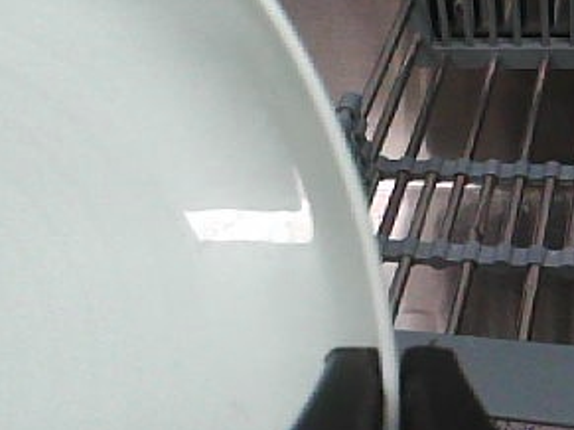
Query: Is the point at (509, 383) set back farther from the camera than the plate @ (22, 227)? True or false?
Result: True.
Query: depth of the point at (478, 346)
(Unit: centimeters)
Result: 37.8 centimeters.
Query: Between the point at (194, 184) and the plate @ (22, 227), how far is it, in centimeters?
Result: 3.0 centimeters.
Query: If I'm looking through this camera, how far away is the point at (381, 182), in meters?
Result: 0.592 meters.
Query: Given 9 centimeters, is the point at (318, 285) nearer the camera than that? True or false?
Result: False.
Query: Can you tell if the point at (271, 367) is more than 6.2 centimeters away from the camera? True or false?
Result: True.
